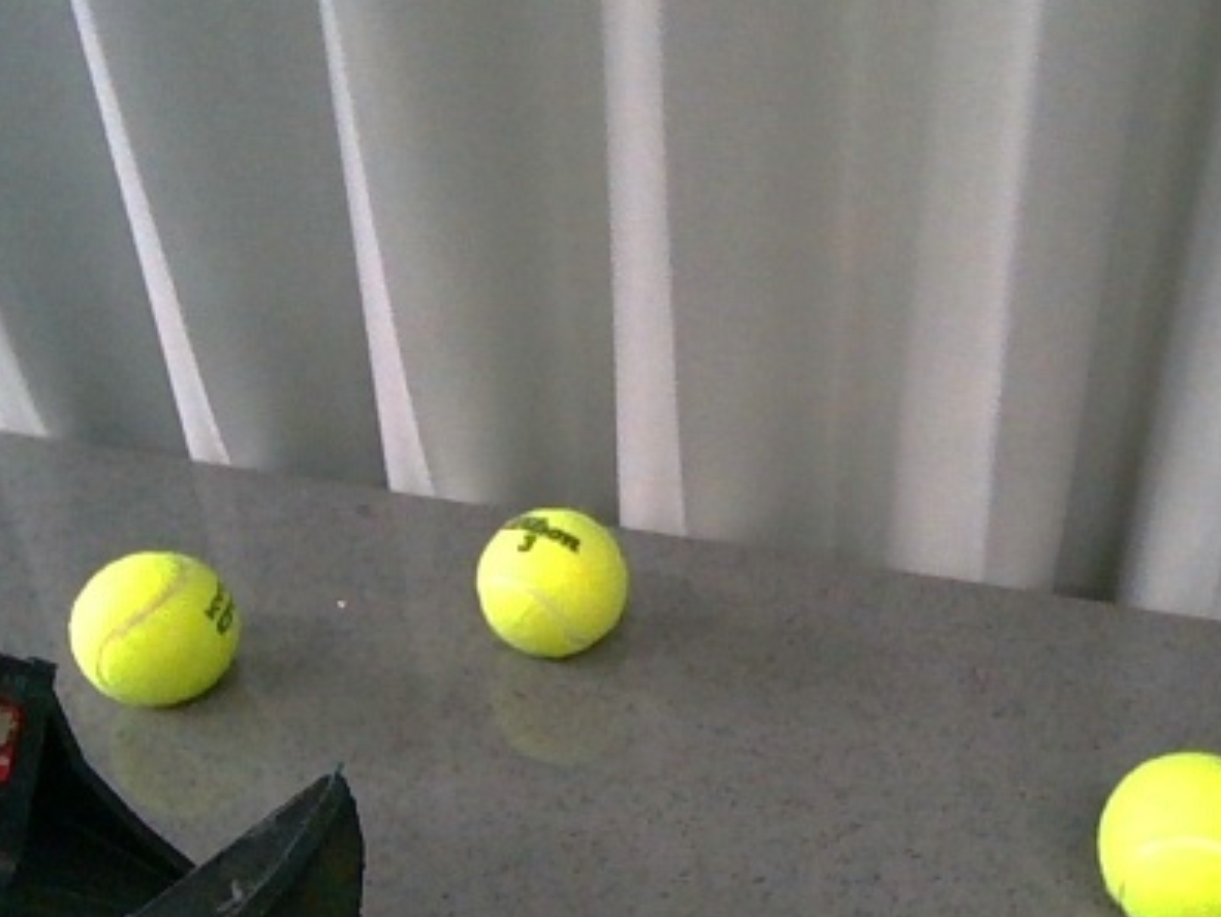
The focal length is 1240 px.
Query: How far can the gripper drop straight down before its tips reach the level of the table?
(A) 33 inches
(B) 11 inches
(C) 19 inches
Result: (B)
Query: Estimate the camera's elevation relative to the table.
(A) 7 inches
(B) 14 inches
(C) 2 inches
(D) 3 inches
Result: (B)
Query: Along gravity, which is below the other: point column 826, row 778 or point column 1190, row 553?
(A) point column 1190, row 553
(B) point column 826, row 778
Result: (B)
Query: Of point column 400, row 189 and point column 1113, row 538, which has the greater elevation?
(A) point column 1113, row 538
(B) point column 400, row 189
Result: (B)
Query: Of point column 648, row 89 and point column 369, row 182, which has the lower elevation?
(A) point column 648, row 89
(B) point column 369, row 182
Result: (B)
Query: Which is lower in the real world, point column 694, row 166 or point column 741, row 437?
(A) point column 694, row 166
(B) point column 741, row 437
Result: (B)
